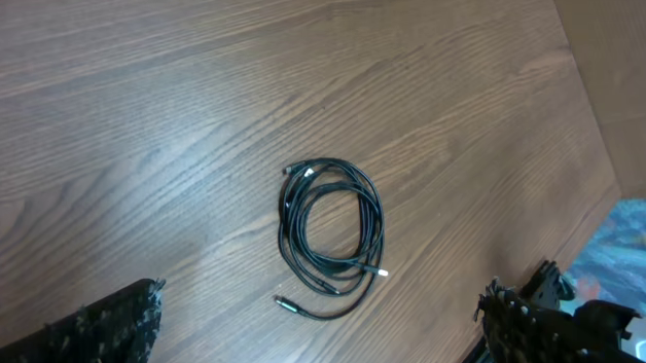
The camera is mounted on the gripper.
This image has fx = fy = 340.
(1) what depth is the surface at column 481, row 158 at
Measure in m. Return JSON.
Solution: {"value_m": 0.609}
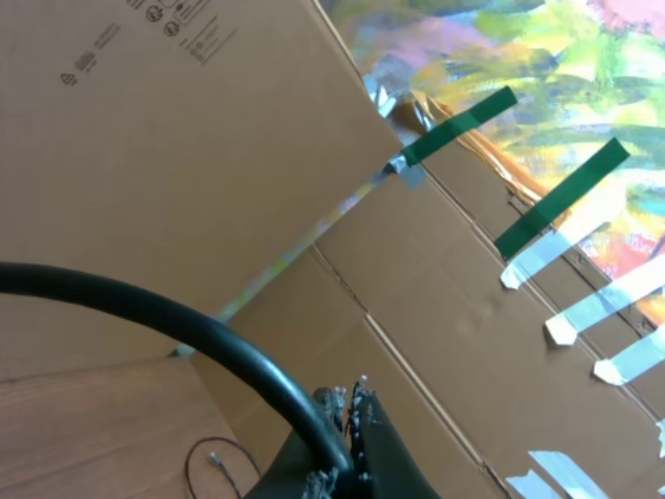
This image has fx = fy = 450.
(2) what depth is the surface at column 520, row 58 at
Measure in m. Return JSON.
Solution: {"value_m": 0.952}
